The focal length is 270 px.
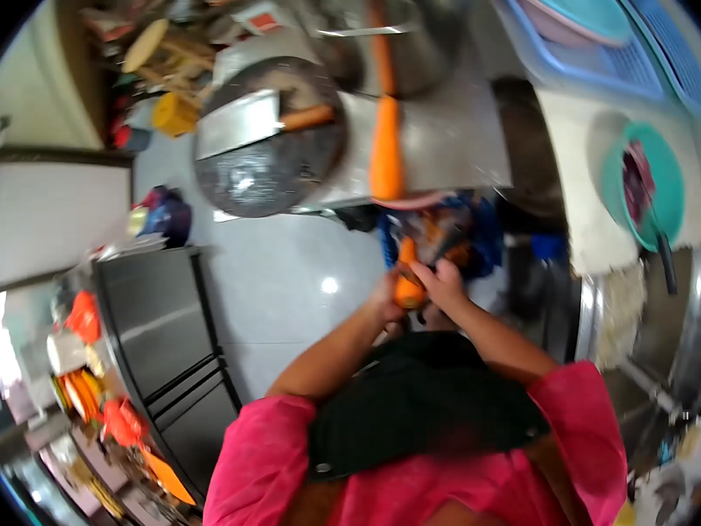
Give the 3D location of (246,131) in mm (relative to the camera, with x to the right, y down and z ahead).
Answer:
(-202, -253, 447)

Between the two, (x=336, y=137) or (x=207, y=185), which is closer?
(x=336, y=137)

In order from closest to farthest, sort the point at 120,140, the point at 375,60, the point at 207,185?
1. the point at 375,60
2. the point at 207,185
3. the point at 120,140

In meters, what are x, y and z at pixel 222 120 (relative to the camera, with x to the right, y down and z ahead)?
(-0.274, -0.304, 0.469)

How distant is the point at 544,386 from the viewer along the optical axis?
0.812 feet

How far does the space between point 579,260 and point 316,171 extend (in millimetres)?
487

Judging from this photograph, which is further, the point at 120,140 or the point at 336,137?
the point at 120,140

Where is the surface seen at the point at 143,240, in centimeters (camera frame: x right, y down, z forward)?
(-99.2, -11.2, 100.8)

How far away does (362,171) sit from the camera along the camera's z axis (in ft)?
1.558

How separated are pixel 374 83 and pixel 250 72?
277mm

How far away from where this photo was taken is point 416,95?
1.415 ft

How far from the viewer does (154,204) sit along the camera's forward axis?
1.228 m

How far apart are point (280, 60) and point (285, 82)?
7.3cm

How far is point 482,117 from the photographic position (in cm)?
39.6

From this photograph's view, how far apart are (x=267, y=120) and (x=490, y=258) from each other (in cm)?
69.6

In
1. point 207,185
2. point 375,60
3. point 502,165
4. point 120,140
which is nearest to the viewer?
point 375,60

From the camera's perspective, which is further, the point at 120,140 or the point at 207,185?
the point at 120,140

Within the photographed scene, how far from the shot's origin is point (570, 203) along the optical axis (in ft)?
1.063

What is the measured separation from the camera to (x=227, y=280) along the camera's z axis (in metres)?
1.425

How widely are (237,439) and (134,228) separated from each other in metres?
1.580

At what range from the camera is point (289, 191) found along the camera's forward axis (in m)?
0.463

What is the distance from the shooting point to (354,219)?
976 millimetres

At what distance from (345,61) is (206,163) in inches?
13.60
